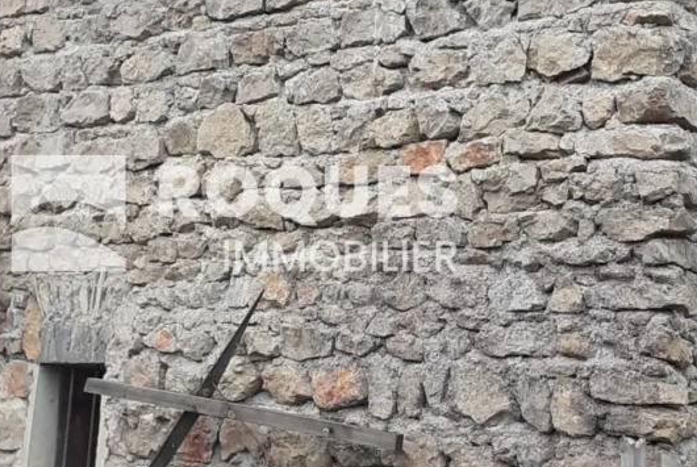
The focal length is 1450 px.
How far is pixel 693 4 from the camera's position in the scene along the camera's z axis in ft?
18.5

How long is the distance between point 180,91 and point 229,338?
116 centimetres

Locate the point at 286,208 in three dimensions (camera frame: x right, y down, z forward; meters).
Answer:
(-0.26, -0.11, 6.10)

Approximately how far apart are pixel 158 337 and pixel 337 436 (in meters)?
1.08

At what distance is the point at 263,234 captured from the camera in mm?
6148

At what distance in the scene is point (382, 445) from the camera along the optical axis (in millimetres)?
5628

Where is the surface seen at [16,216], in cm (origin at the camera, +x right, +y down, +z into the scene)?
(-160, -8, 691)

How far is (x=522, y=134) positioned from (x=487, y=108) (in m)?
0.19

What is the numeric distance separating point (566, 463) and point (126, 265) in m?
2.24

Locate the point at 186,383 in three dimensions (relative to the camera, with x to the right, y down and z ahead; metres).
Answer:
(-0.70, 0.65, 6.25)

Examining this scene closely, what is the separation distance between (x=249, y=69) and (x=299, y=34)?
0.28 m

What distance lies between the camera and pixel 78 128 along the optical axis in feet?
22.3

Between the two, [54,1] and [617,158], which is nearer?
[617,158]

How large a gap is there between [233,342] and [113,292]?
2.56 ft

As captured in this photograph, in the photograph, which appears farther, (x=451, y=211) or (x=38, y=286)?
(x=38, y=286)

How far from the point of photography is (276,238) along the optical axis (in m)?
6.11

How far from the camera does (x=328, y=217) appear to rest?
599cm

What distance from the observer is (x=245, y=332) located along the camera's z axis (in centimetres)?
613

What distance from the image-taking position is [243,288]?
618cm

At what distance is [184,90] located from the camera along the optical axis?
6457 millimetres
